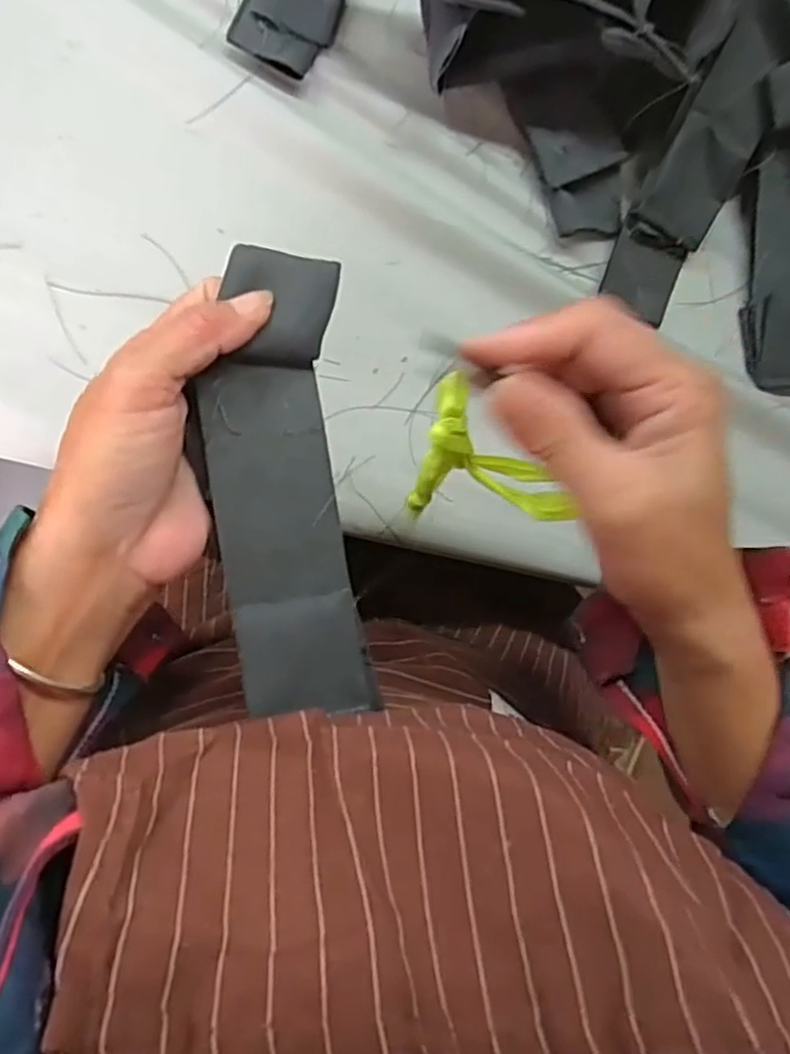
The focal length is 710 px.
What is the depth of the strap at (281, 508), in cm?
26.3
